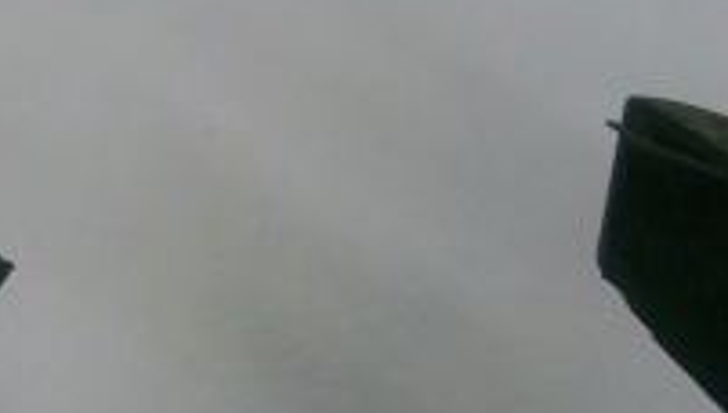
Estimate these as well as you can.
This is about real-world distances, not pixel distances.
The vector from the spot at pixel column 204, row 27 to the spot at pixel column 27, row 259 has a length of 73 millimetres.
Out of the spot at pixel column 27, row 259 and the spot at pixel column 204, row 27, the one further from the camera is the spot at pixel column 204, row 27.
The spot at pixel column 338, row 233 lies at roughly 176 millimetres from the camera.
